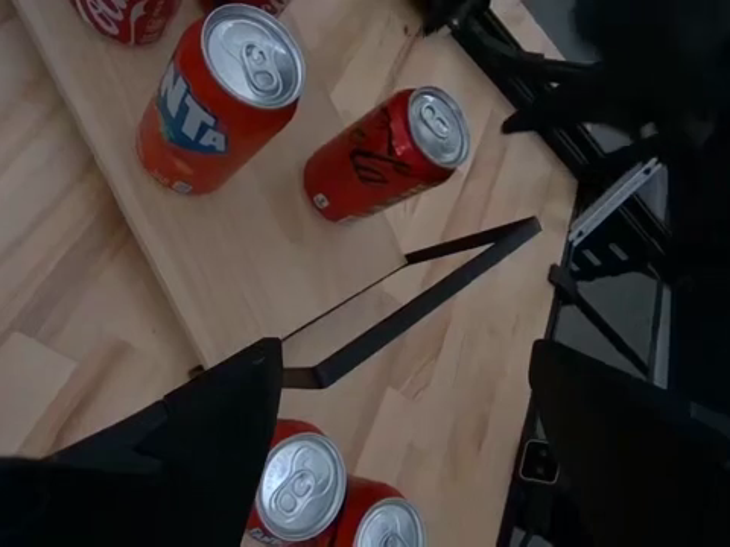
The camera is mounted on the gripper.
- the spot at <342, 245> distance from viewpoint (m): 0.405
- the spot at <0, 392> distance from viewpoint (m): 0.286
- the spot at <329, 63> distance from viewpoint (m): 0.489
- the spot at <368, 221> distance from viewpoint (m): 0.426
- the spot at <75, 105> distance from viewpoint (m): 0.302
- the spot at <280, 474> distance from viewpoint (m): 0.254
